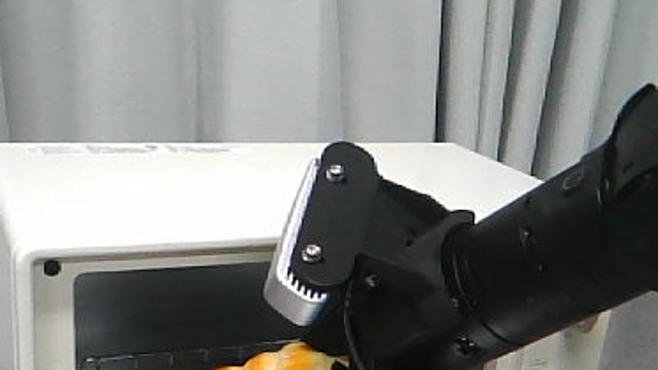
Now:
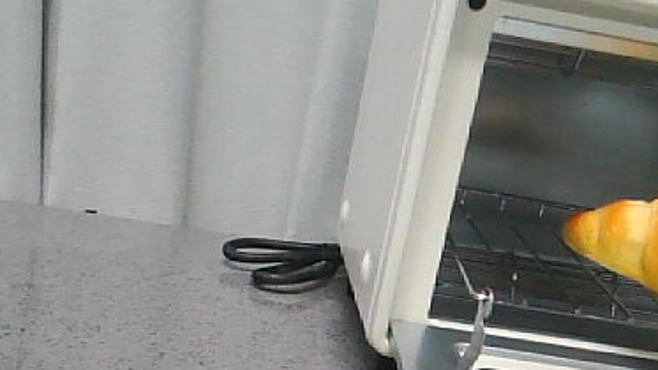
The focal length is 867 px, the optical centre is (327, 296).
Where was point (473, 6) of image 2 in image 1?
[49, 272]
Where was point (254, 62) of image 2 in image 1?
out of view
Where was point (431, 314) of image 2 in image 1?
out of view
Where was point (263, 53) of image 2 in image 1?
out of view
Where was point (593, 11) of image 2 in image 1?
[158, 256]
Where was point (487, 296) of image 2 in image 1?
out of view
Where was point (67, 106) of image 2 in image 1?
out of view
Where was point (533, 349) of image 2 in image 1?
out of view
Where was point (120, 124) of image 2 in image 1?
out of view
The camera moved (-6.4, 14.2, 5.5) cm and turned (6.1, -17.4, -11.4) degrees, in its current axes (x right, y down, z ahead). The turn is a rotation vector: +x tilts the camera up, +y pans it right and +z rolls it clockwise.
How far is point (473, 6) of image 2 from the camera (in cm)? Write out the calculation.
Match in image 1: (49, 272)
Lens distortion: small
Corrected for the turn = (49, 272) rotated by (-6.1, 17.4, 11.4) degrees = (320, 337)
Shift in y = 337 − 6 = 331 px
Pixels from centre = 337 − 296 = 41 px
Depth = (focal length × move down − pixels from centre × move ahead) ÷ shift = (867 × 14.2 − 41 × 5.5) ÷ 331 = (12311.4 − 225.5) ÷ 331 = 12085.9 ÷ 331 = 36.5 cm
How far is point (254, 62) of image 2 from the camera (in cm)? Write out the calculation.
Match in image 1: out of view, so can't triangulate
Estimated depth ≈ 64.9 cm
